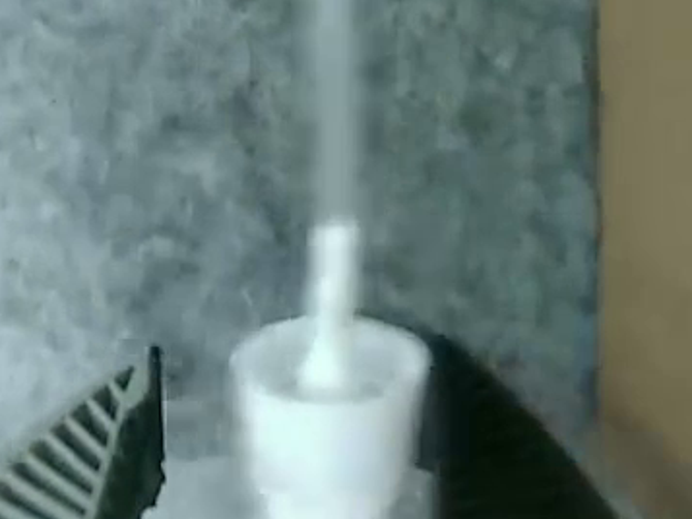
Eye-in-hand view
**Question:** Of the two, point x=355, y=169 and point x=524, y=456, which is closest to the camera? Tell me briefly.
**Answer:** Looks like point x=524, y=456.

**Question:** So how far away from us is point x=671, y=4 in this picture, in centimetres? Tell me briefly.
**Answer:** Maybe 11.3 cm.

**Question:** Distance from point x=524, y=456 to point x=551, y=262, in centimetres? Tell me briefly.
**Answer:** The distance is about 4.0 cm.

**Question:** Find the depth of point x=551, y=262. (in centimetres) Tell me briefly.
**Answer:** That's 14.0 cm.

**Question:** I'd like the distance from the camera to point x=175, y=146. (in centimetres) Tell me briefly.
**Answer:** The camera is 12.7 cm from point x=175, y=146.

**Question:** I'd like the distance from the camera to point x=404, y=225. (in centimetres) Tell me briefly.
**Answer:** Somewhere near 13.6 cm.

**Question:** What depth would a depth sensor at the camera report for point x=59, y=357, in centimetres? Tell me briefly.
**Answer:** I'd estimate 13.6 cm.

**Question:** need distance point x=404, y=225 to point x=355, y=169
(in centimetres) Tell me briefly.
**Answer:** Best guess: 1.2 cm.

